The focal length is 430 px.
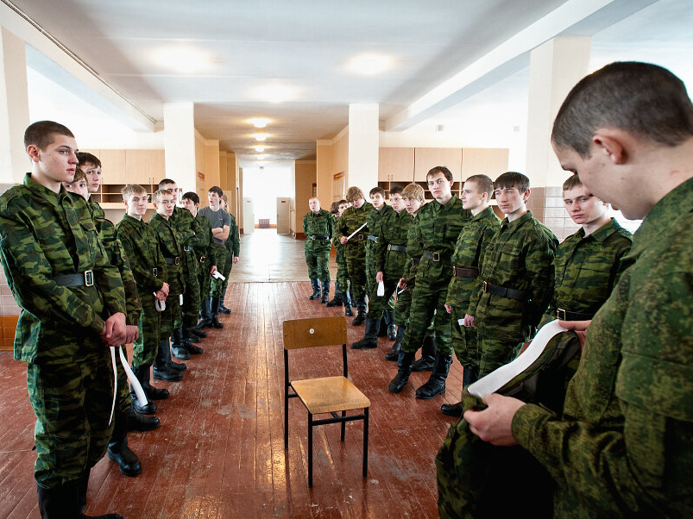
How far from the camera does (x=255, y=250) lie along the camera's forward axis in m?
13.2

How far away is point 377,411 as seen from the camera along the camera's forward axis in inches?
120

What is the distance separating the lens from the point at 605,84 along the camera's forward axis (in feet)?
2.68

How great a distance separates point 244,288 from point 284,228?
15.2 meters

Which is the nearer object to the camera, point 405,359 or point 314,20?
point 405,359

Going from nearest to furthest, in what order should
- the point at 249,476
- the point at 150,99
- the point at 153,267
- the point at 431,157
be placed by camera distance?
the point at 249,476
the point at 153,267
the point at 150,99
the point at 431,157

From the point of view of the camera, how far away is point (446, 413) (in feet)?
9.96

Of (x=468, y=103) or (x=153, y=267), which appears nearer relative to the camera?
(x=153, y=267)

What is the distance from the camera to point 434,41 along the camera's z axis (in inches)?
216

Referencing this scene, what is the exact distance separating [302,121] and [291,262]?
349cm

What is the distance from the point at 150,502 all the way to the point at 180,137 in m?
7.92

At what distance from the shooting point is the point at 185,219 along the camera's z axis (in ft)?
14.3

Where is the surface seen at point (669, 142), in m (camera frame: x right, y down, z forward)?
(0.55, -0.20, 0.79)

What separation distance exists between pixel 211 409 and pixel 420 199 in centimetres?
283

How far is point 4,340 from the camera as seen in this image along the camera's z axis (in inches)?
156

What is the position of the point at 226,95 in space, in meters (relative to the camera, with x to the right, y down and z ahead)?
(-2.28, -3.10, 7.95)

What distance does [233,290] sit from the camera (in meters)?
7.22

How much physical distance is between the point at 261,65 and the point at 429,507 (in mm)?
6050

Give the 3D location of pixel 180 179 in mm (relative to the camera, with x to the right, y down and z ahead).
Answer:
(-3441, -1650, 8589)

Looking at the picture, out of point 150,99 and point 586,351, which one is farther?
point 150,99

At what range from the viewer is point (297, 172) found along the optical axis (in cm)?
1828

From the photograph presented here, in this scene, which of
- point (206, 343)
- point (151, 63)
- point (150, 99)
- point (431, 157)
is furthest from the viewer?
point (431, 157)

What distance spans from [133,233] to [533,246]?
8.91 feet
